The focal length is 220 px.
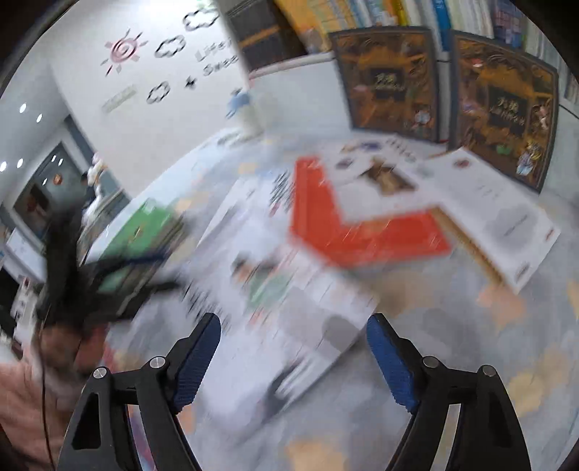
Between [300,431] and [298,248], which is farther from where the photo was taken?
[298,248]

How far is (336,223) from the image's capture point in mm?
236

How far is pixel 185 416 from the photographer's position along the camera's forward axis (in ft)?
0.510

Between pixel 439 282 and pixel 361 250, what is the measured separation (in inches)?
3.20

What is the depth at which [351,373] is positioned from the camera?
0.151 meters

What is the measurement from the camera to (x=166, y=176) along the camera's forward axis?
2.044 ft

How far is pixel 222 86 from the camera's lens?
4.365 feet

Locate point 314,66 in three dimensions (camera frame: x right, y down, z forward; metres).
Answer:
(0.049, -0.421, 0.357)

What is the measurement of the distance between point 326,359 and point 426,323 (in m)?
0.087

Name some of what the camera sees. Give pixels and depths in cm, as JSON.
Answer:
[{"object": "red book", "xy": [347, 232], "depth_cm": 22.4}]

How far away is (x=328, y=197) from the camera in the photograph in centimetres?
26.6

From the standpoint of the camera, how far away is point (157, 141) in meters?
1.198

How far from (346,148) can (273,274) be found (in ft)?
0.843

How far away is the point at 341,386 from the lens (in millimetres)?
147

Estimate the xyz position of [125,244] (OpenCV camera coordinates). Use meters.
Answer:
(-0.307, -0.024, 0.326)

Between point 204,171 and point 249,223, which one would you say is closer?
point 249,223

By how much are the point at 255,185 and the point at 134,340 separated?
302mm

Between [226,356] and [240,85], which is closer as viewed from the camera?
[226,356]
